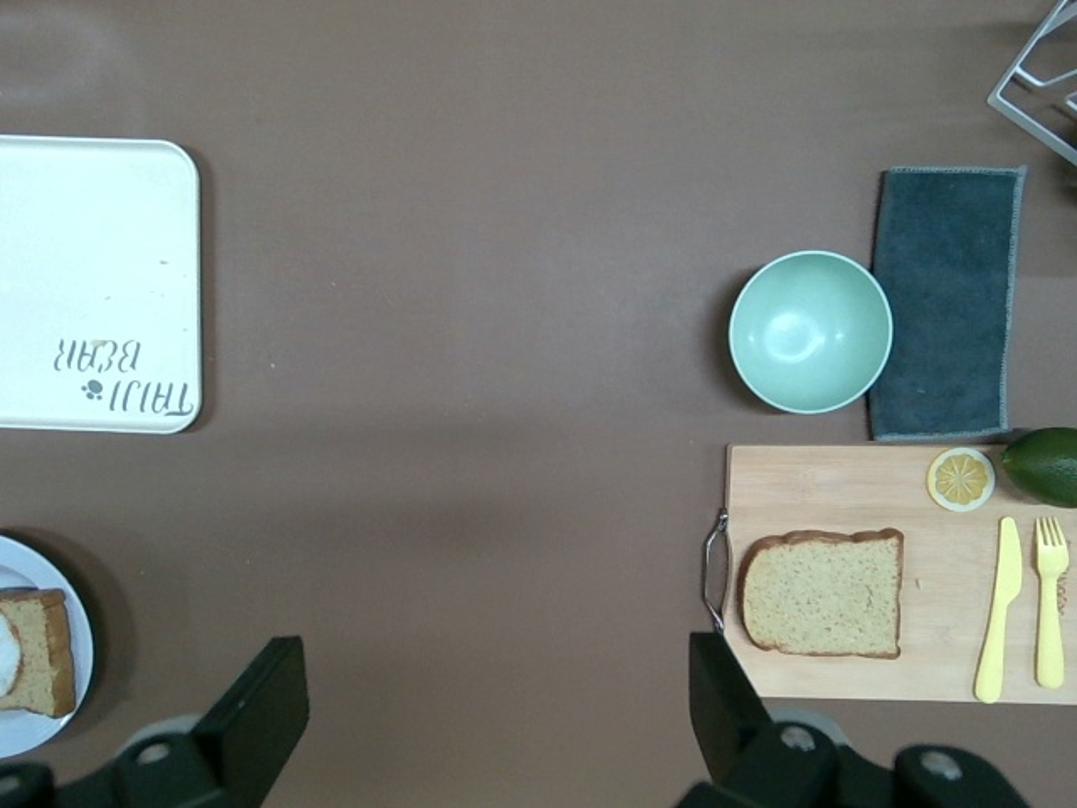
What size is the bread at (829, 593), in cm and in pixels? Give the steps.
Actual span ≈ 13.9 cm
Opposite edges: (739, 593), (899, 593)
Apparent span = 899 - 739 = 160 px
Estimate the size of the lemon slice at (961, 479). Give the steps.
Actual span ≈ 6.0 cm
Opposite edges: (928, 479), (995, 479)
Apparent span = 995 - 928 = 67 px
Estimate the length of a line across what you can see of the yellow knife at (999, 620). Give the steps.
Actual span ≈ 16.7 cm
Opposite edges: (987, 702), (1015, 524)
Apparent span = √((1015 - 987)² + (702 - 524)²) = 180 px
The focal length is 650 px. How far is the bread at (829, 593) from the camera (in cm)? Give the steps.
Distance = focal length × actual span / apparent span = 650 × 13.9 / 160 = 56.5 cm
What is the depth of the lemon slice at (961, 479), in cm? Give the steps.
Distance = focal length × actual span / apparent span = 650 × 6.0 / 67 = 58.2 cm
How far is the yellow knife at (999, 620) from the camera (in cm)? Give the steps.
Distance = focal length × actual span / apparent span = 650 × 16.7 / 180 = 60.3 cm
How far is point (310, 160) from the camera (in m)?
0.588
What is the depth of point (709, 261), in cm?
58.3
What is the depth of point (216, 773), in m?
0.108
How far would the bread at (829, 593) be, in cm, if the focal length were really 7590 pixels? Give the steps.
Distance = focal length × actual span / apparent span = 7590 × 13.9 / 160 = 659.4 cm
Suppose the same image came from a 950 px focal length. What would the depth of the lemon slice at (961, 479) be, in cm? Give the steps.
Distance = focal length × actual span / apparent span = 950 × 6.0 / 67 = 85.1 cm
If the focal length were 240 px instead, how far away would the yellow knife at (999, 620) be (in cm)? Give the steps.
Distance = focal length × actual span / apparent span = 240 × 16.7 / 180 = 22.3 cm
